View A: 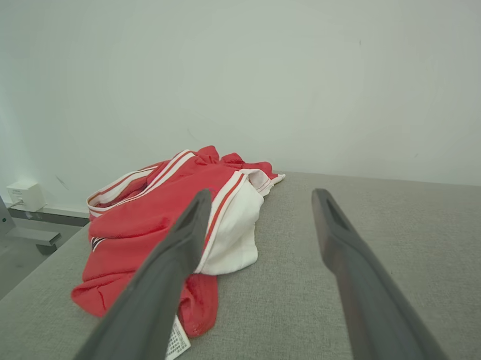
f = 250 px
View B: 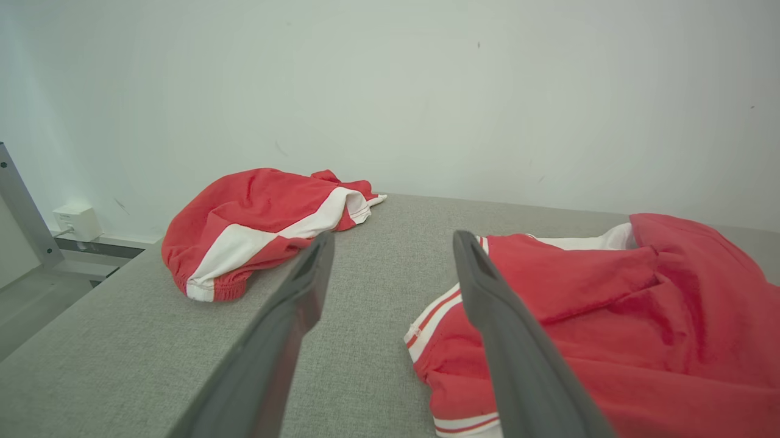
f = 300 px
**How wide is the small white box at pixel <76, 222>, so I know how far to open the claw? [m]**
Looks like 0.08 m.

